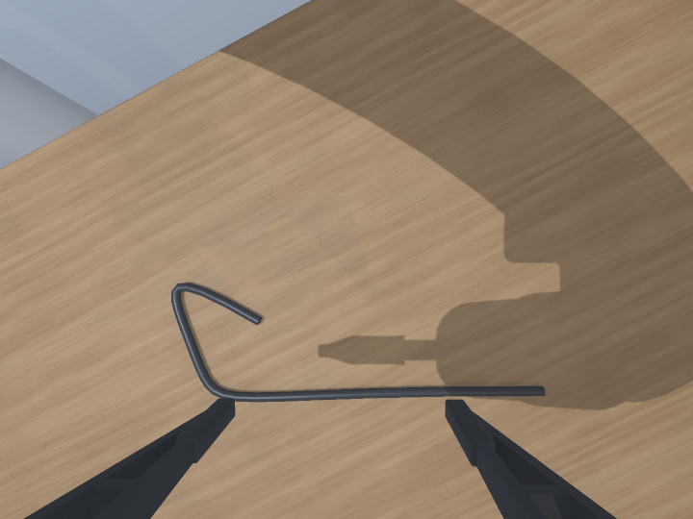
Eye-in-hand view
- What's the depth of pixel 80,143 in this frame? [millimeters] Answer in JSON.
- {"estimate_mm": 240}
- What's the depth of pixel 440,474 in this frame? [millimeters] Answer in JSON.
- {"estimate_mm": 222}
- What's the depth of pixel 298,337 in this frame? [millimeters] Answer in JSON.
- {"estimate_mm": 229}
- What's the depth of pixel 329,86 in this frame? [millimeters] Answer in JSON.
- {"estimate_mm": 232}
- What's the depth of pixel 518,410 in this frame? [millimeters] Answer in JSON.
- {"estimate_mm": 221}
